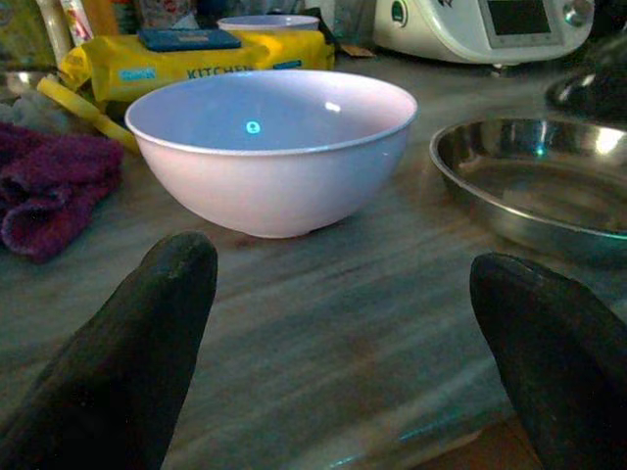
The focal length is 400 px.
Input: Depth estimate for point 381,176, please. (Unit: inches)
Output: 6.7 in
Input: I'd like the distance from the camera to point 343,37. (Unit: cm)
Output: 64.0 cm
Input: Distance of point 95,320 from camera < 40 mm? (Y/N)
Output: N
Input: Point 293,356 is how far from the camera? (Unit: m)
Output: 0.141 m
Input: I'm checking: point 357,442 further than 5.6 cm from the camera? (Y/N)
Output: Y
